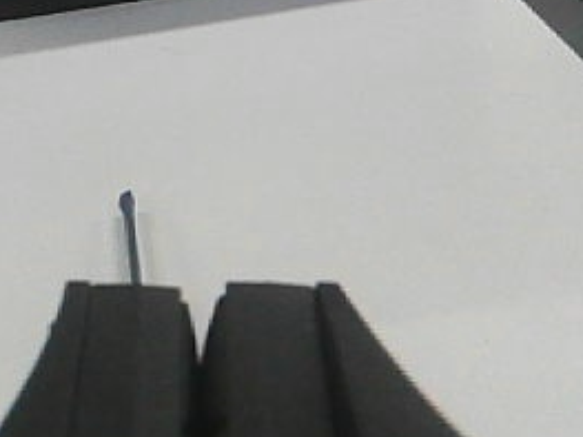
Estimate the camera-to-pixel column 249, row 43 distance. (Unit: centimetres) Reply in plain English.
Pixel column 249, row 43 sits about 67.0 cm away.
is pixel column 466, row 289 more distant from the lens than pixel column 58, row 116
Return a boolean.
false
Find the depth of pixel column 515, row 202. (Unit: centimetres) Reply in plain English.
Approximately 50.9 cm.
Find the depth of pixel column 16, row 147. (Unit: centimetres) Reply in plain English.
58.9 cm, roughly.
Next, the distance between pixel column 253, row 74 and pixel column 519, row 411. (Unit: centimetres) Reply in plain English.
They're about 29.4 cm apart.
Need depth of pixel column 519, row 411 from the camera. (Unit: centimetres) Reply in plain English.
It's 40.5 cm away.
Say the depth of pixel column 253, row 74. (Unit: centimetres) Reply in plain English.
It's about 63.6 cm away.
